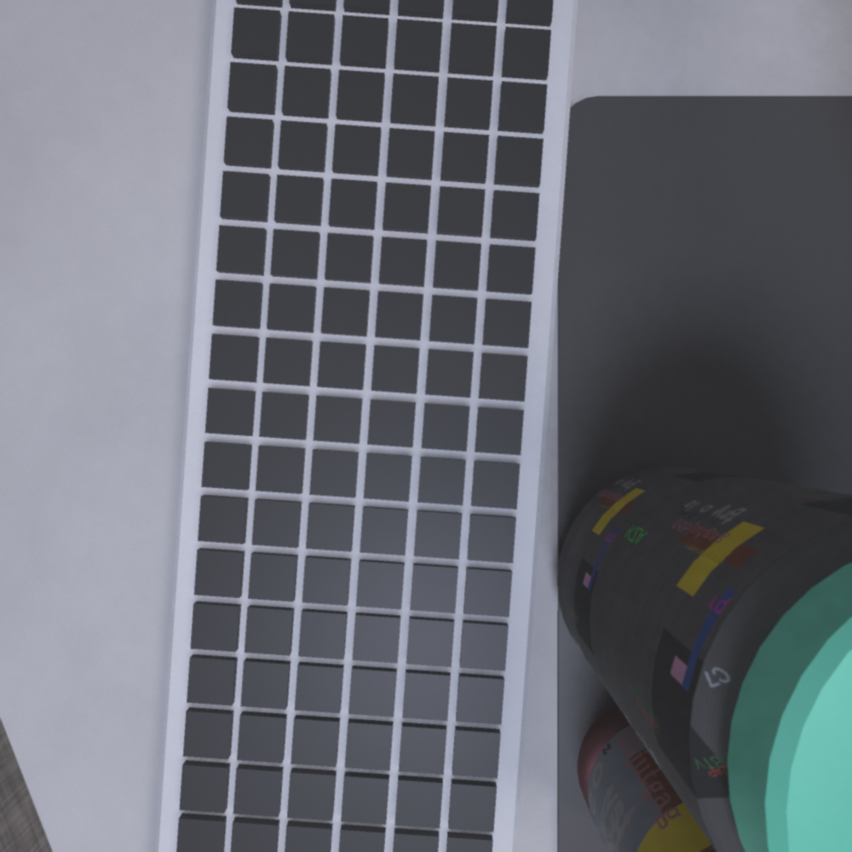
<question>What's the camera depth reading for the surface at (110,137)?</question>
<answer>approx. 22 cm</answer>
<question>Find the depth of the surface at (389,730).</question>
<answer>approx. 21 cm</answer>
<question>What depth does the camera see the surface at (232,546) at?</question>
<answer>approx. 21 cm</answer>
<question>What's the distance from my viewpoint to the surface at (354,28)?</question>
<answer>approx. 20 cm</answer>
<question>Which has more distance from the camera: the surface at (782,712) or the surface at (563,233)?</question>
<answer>the surface at (563,233)</answer>
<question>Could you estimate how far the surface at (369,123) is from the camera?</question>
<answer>approx. 21 cm</answer>
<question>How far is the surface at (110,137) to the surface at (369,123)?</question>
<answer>approx. 10 cm</answer>
